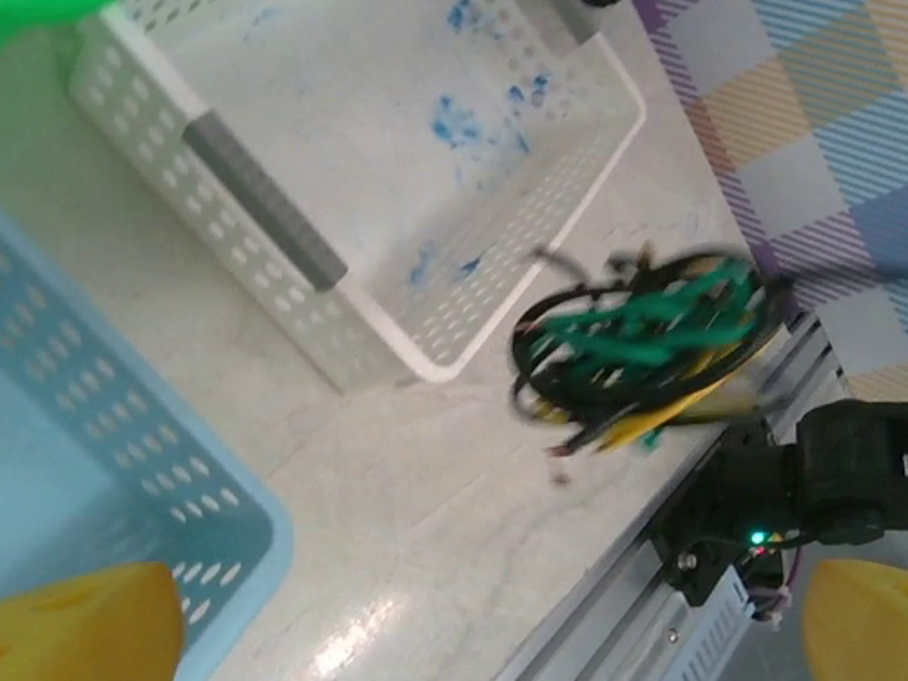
I'd like to know the vertical offset, gripper frame, from my fingers' line to the grey strip at pixel (211,138). Roughly is fine.

Around 2 centimeters up, I think.

To center the white perforated tray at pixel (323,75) on the gripper's axis, what sideways and vertical motion is required? Roughly is fine.

Go 9 centimeters to the left and 3 centimeters up.

Would the hand remain short of the blue basket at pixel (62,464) following a 30 centimeters forward move along its axis? Yes or no?

no

How far does the camera sit from the grey strip at pixel (211,138)? Roughly is fine.

Approximately 26 centimeters.

how far forward must the claw go to be level with the white perforated tray
Roughly is fine.

Still 37 centimeters.

